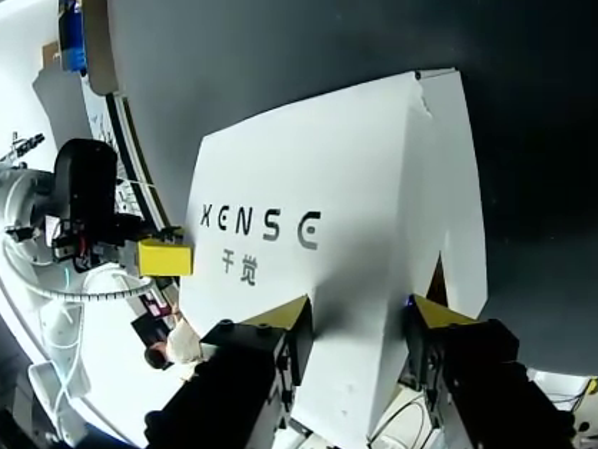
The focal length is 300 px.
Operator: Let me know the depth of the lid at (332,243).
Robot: 11.7 centimeters
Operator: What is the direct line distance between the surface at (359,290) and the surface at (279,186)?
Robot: 6.6 centimeters
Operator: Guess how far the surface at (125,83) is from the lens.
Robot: 59.2 centimeters
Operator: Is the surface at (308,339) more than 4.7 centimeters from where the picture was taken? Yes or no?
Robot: yes
